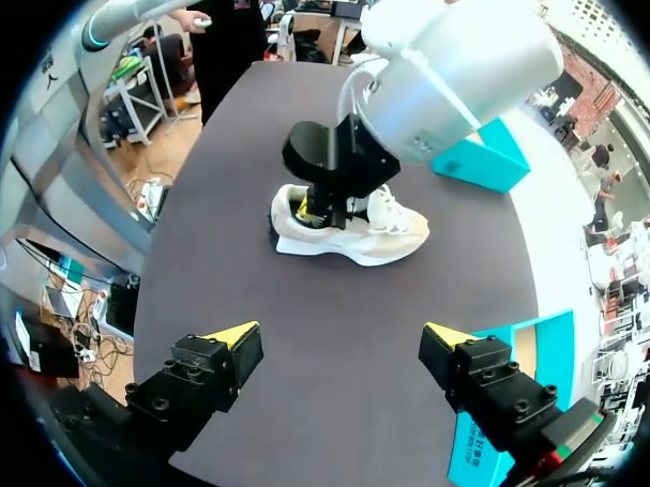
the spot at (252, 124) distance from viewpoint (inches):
20.8
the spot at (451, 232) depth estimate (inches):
18.0
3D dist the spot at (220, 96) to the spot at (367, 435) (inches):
50.1
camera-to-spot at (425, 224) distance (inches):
15.3
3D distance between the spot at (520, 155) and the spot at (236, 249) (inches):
32.0
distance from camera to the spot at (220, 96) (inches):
31.7
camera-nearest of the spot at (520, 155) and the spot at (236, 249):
spot at (236, 249)
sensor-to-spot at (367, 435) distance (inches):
11.0
